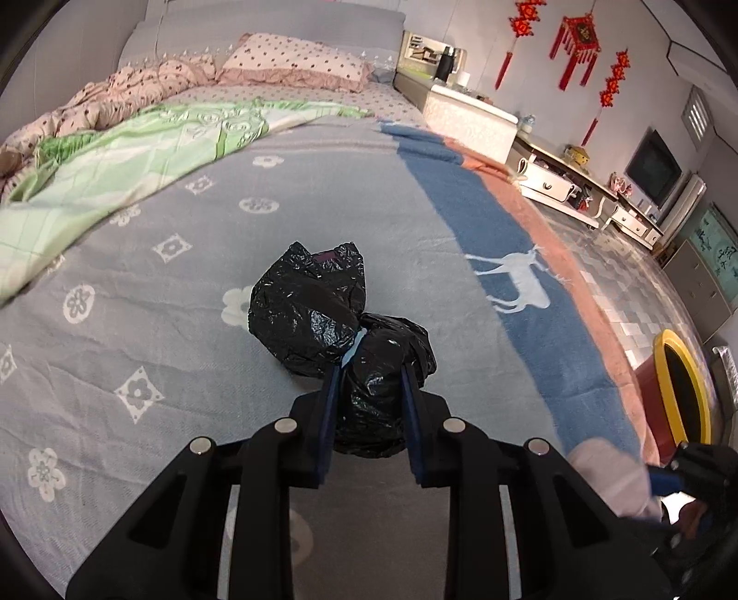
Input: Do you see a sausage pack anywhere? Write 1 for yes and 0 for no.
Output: 0
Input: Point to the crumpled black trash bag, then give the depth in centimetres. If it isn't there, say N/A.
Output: [305, 305], 13.7 cm
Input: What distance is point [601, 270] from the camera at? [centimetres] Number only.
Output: 159.0
